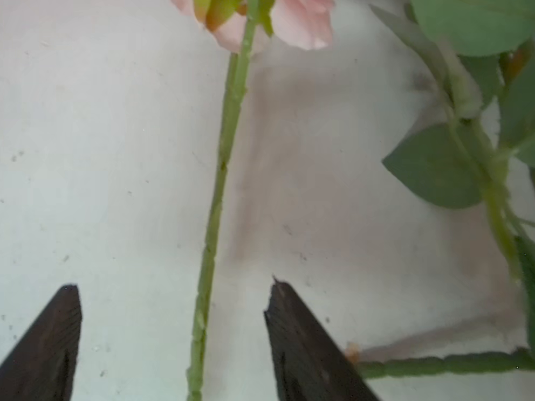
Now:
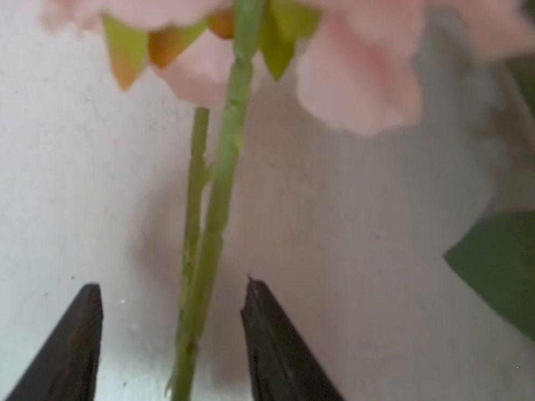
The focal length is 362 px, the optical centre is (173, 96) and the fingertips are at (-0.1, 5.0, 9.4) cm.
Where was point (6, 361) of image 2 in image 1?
[102, 236]
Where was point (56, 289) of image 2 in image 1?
[136, 189]
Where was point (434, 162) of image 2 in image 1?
[376, 106]
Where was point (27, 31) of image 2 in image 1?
[124, 36]
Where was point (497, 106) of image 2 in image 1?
[415, 72]
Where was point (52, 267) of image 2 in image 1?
[133, 175]
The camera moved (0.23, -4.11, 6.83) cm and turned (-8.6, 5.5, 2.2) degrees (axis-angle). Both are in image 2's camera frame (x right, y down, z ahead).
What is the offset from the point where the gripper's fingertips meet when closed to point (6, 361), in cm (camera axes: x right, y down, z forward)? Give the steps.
In image 1: (102, 236)
Lens distortion: small
Corrected for the turn = (102, 236) rotated by (8.6, -5.5, -2.2) degrees = (74, 182)
Disparity in y = 182 − 361 = -179 px
Pixels from centre = 182 − 96 = 86 px
Depth = (focal length × move down − pixels from centre × move ahead) / disparity = (362 × (-4.11) − 86 × 6.83) / (-179) = (-1487.82 − 587.38) / (-179) = -2075.2 / (-179) = 11.6 cm
Right of the camera ≈ -5.3 cm
Down from the camera ≈ 8.0 cm
Offset = (right, down, depth) − fingertips = (-5.3, 8.0, 11.6) − (-0.1, 5.0, 9.4) = (-5.2, 3.0, 2.2) cm
Between the fingers? no
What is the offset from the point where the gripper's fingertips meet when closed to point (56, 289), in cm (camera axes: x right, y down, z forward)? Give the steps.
In image 1: (136, 189)
Lens distortion: small
Corrected for the turn = (136, 189) rotated by (8.6, -5.5, -2.2) degrees = (104, 136)
Disparity in y = 136 − 289 = -153 px
Pixels from centre = 136 − 96 = 40 px
Depth = (focal length × move down − pixels from centre × move ahead) / disparity = (362 × (-4.11) − 40 × 6.83) / (-153) = (-1487.82 − 273.2) / (-153) = -1761.02 / (-153) = 11.5 cm
Right of the camera ≈ -3.7 cm
Down from the camera ≈ 5.7 cm
Offset = (right, down, depth) − fingertips = (-3.7, 5.7, 11.5) − (-0.1, 5.0, 9.4) = (-3.6, 0.7, 2.1) cm
Between the fingers? no
